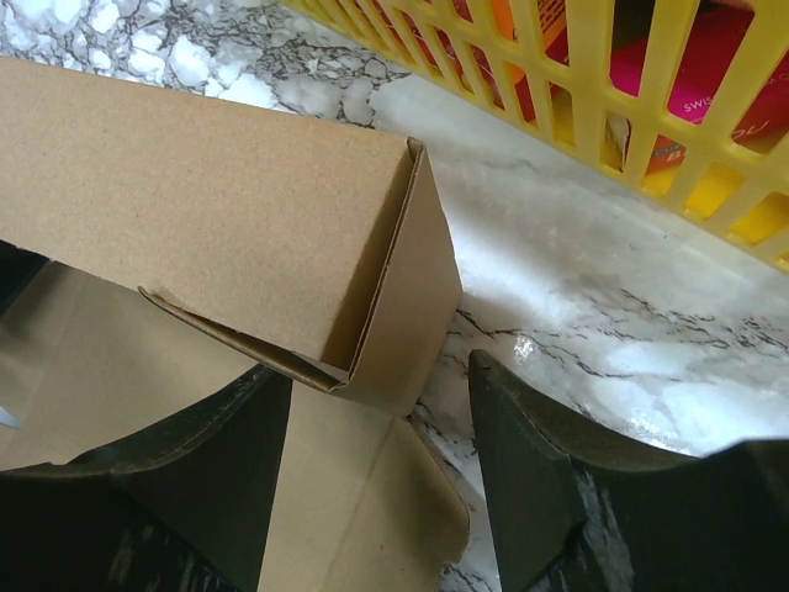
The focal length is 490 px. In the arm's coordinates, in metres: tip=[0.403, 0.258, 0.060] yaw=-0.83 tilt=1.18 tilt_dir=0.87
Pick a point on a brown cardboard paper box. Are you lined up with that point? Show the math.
Brown cardboard paper box: at (289, 234)
Spot straight below the gripper: (378, 362)
Gap right in the image ≈ 0.003 m
Gap up in the image ≈ 0.017 m
Image right, in the arm's axes = (cos(yaw), sin(yaw)) = (cos(-0.83), sin(-0.83)) = (0.675, -0.738)
Image up, in the arm's axes = (-sin(yaw), cos(yaw)) = (0.738, 0.675)
Move = gap right × image right + gap up × image up = 0.003 × (0.675, -0.738) + 0.017 × (0.738, 0.675) = (0.015, 0.009) m
Goal = tip + move = (0.403, 0.258) + (0.015, 0.009) = (0.418, 0.267) m
Length of the move = √(0.015² + 0.009²) = 0.017 m
Lined up (within 0.02 m)? 0.017 < 0.02, so yes
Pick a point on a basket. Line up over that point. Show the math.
Basket: at (730, 185)
Spot straight below the gripper: (378, 362)
Gap right in the image ≈ 0.101 m
Gap up in the image ≈ 0.039 m
Image right, in the arm's axes = (cos(yaw), sin(yaw)) = (cos(-0.83), sin(-0.83)) = (0.675, -0.738)
Image up, in the arm's axes = (-sin(yaw), cos(yaw)) = (0.738, 0.675)
Move = gap right × image right + gap up × image up = 0.101 × (0.675, -0.738) + 0.039 × (0.738, 0.675) = (0.097, -0.048) m
Goal = tip + move = (0.403, 0.258) + (0.097, -0.048) = (0.500, 0.210) m
Length of the move = √(0.097² + (-0.048)²) = 0.108 m
Already lined up (within 0.02 m)? 0.108 ≥ 0.02, so no
